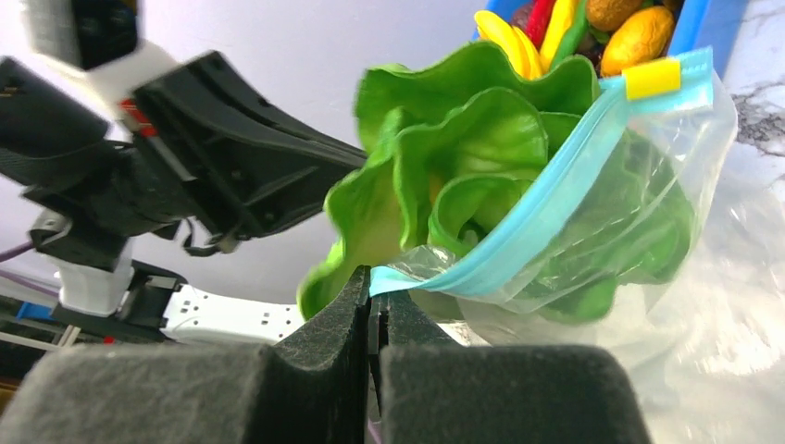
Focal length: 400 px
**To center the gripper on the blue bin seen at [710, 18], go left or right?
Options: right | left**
right

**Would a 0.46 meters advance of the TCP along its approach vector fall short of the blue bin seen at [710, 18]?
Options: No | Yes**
No

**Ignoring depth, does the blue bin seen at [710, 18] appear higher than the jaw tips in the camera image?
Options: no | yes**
yes

